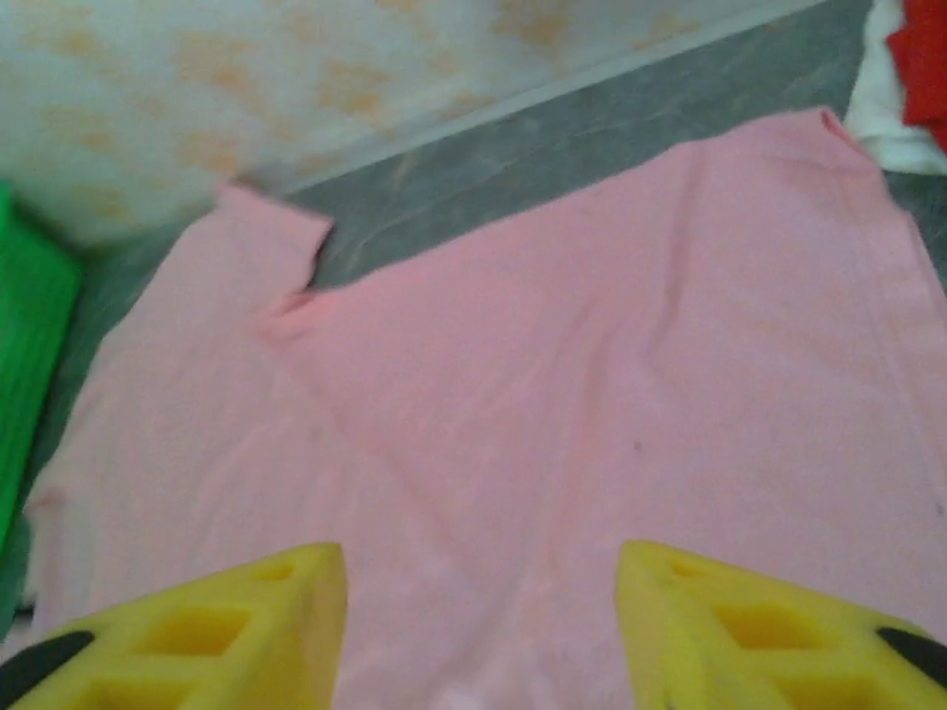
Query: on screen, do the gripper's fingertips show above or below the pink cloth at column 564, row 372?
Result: below
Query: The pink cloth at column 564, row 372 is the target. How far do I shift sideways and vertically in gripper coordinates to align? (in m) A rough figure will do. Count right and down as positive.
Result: (0.04, 0.07)
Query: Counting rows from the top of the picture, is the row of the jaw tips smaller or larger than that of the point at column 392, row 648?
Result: smaller
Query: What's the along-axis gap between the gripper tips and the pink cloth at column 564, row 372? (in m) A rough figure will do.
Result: 0.20
